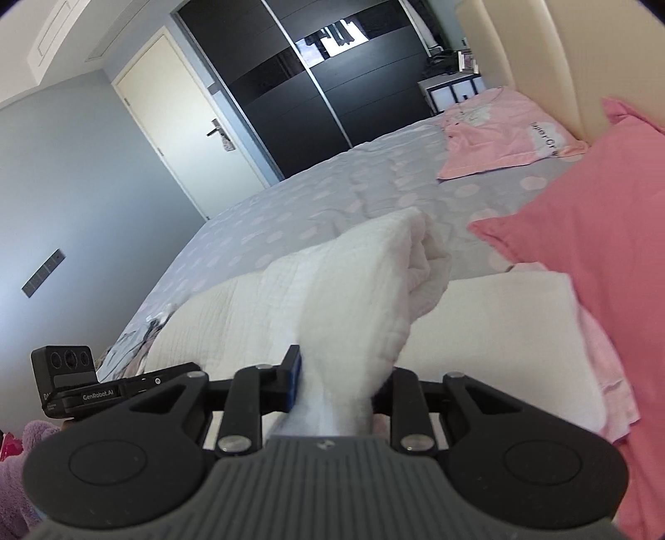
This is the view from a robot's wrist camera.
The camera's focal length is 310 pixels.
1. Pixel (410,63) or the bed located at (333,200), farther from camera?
pixel (410,63)
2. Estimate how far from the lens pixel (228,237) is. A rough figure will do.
5 ft
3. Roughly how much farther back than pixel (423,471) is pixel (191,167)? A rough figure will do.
9 ft
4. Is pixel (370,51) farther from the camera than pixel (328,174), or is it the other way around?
pixel (370,51)
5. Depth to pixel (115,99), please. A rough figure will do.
7 ft
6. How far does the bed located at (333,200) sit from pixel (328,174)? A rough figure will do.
1 ft
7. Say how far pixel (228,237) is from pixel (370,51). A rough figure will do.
6 ft
